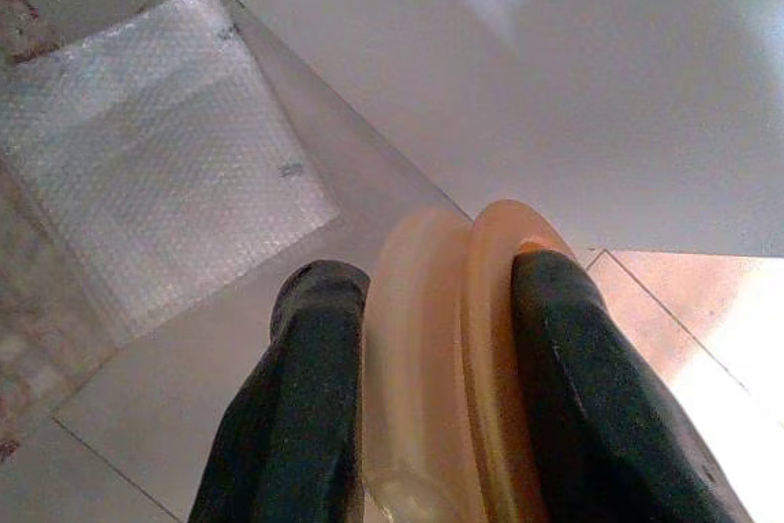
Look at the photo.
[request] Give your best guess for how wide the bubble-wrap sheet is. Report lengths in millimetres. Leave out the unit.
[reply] 261
